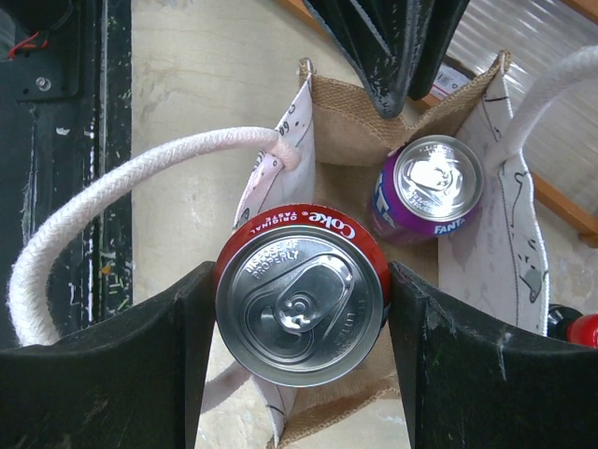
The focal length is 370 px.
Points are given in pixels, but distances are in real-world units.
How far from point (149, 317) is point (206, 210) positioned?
27.1 centimetres

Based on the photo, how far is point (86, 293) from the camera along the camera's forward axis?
346 millimetres

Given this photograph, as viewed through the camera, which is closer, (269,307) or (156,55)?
(269,307)

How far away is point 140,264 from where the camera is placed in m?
0.349

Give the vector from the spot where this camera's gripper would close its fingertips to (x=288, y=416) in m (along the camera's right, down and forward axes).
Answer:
(-0.007, 0.077, 0.031)

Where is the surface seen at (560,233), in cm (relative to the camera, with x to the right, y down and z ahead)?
(22.6, 0.3, 32.2)

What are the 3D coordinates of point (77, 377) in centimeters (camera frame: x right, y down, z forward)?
(-3.4, 2.2, 5.4)

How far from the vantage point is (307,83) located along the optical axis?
0.648 ft

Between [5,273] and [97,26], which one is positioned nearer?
[5,273]

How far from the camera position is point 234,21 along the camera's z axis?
1.234 feet

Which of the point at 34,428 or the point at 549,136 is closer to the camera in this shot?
the point at 34,428

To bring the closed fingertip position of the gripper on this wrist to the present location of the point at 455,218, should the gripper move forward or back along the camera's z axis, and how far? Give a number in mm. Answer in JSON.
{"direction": "forward", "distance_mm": 71}

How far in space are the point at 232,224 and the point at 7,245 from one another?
0.223 m

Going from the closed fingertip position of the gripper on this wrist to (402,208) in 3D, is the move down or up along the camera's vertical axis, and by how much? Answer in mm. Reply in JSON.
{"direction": "up", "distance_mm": 29}

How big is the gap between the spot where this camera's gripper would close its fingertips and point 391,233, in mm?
146

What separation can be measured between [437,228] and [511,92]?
0.203 m

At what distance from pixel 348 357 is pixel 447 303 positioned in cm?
3.8

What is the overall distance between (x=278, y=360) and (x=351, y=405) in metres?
0.084

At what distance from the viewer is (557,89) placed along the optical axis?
5.31 inches

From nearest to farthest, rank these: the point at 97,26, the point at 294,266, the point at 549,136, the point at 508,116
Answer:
the point at 294,266, the point at 508,116, the point at 549,136, the point at 97,26

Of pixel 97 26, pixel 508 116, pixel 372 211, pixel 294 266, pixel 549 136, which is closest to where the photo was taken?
pixel 294 266

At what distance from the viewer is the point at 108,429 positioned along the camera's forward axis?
6.6cm

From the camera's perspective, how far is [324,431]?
31.6 cm

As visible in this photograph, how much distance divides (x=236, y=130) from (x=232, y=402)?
0.261m

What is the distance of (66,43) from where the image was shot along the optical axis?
1.240 feet

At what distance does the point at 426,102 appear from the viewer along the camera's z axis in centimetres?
31.8

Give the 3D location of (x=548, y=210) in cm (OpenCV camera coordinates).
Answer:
(21.8, -1.7, 32.5)
